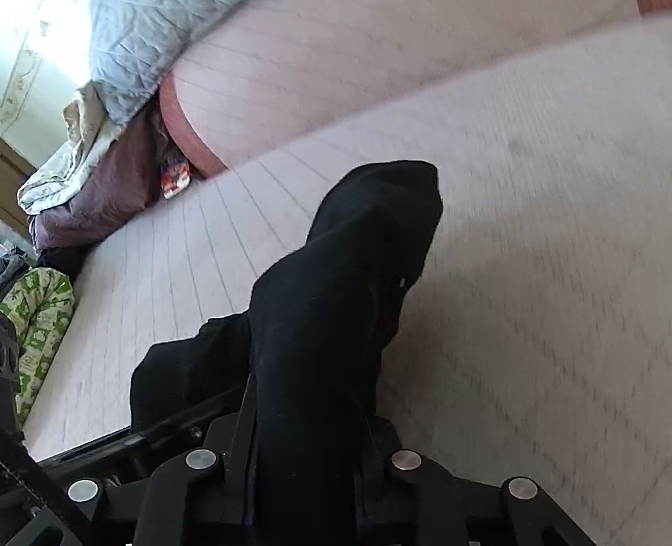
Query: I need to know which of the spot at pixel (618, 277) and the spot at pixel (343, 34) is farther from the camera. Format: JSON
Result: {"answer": "spot at pixel (343, 34)"}
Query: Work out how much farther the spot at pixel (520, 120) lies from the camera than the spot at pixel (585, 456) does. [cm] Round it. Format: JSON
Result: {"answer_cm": 14}
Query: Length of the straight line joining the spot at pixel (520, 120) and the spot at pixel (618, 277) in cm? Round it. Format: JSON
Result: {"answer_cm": 16}
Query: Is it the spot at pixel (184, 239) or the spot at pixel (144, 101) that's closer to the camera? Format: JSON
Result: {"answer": "spot at pixel (184, 239)"}
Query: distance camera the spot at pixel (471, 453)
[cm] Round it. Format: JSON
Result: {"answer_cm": 16}
